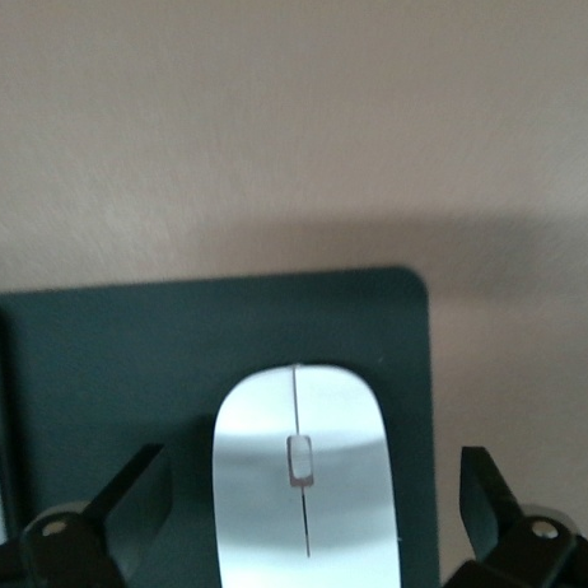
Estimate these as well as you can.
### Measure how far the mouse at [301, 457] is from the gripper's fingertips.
About 7mm.

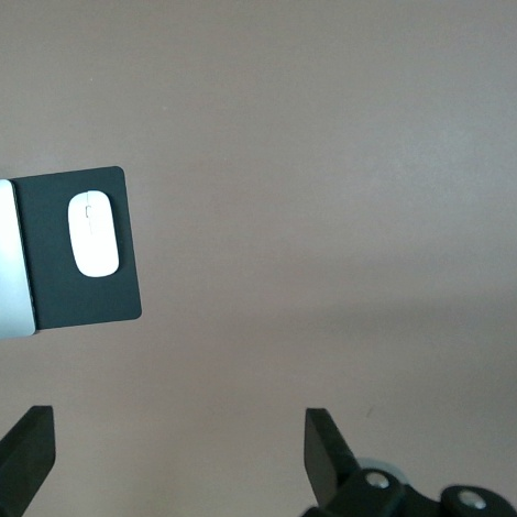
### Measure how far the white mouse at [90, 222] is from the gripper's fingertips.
About 440mm.

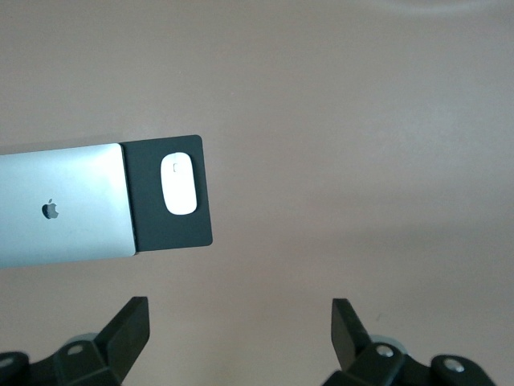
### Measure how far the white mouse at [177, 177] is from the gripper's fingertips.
About 438mm.

